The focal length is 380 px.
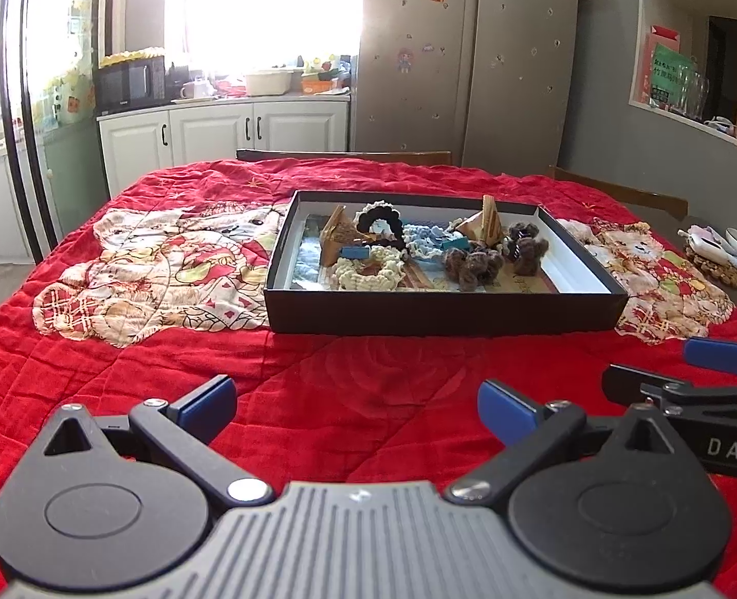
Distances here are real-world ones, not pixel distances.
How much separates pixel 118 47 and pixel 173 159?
92.4 cm

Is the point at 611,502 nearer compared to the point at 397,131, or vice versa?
the point at 611,502

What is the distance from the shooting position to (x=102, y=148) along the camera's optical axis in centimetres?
165.9

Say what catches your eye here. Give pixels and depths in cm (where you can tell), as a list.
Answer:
- shallow black box (438,313): 28.8 cm
- white dish (715,254)
- red quilted cloth (340,372): 26.4 cm

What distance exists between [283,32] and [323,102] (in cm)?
65.9

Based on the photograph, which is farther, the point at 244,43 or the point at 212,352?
the point at 244,43

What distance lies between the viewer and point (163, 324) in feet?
0.947

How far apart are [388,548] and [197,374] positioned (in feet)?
0.777

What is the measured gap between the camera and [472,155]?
146.5 cm

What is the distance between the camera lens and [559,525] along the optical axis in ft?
0.157

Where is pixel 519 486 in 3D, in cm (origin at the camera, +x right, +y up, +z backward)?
(2.8, -3.5, -6.1)

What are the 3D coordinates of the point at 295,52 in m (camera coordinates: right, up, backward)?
(-0.409, 1.397, -1.818)

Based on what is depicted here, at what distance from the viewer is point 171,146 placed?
165.5 cm

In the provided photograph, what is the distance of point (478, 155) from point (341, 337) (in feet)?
4.626

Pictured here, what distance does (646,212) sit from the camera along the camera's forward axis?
2.275 ft

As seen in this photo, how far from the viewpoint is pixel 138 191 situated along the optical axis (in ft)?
1.746

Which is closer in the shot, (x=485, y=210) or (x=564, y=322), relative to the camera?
(x=564, y=322)

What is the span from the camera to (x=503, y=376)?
269mm
